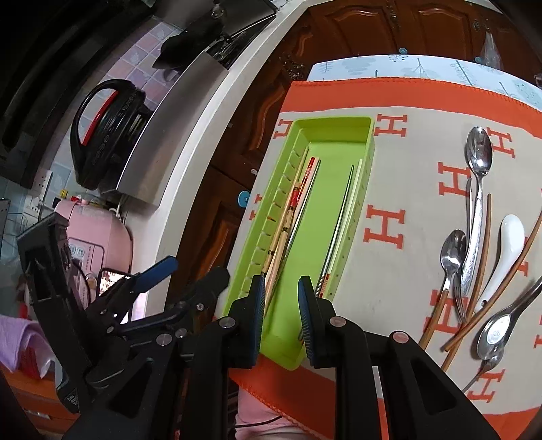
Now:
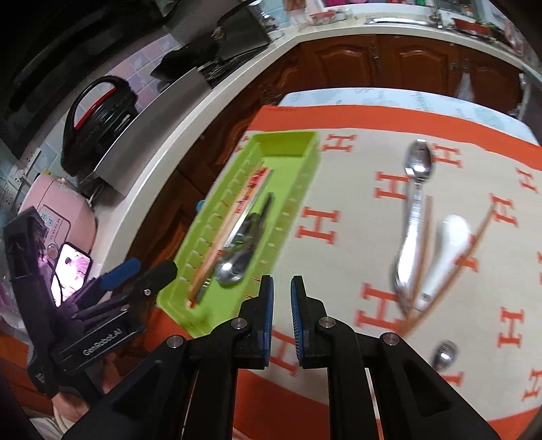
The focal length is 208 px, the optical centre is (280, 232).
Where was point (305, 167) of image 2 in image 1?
[366, 162]
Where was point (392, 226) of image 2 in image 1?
[457, 228]
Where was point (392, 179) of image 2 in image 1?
[453, 172]
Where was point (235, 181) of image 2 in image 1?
[284, 178]
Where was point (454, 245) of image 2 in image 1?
[511, 249]
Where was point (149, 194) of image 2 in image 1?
[185, 200]
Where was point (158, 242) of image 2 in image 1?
[202, 245]
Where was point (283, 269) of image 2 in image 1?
[350, 278]
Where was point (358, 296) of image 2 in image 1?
[428, 304]
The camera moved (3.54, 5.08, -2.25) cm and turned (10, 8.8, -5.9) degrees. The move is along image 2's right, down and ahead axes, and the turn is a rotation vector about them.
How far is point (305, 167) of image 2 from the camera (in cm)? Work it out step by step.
Same point in image 1: (366, 162)
Lens distortion: too large to triangulate
Depth ≈ 24.8 cm
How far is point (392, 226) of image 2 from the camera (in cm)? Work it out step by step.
Same point in image 1: (457, 228)
Lens distortion: too large to triangulate
Depth ≈ 20.8 cm
